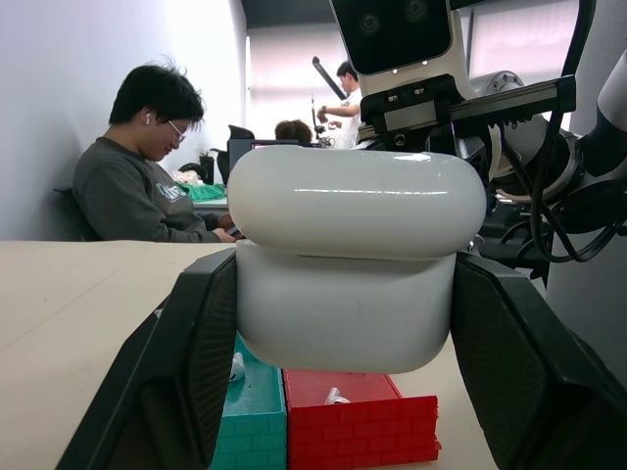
d_depth(point 532,146, point 234,419) - 2.5 inches
which farther point 370,65 vs point 396,200 - point 370,65
dist point 484,416 to point 234,419 - 5.3 inches
